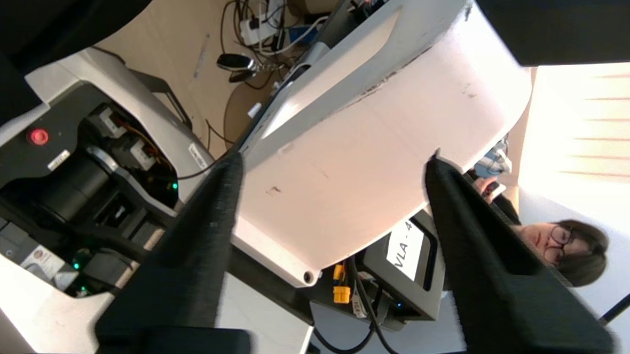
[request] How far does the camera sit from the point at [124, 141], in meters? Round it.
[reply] 0.76 meters
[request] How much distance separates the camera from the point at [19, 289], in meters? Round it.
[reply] 0.54 meters
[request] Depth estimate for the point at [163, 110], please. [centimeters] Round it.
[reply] 77 centimeters
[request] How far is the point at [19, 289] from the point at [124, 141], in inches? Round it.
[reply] 13 inches
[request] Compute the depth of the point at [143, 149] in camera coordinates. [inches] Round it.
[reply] 31 inches
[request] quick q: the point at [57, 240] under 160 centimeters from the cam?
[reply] yes
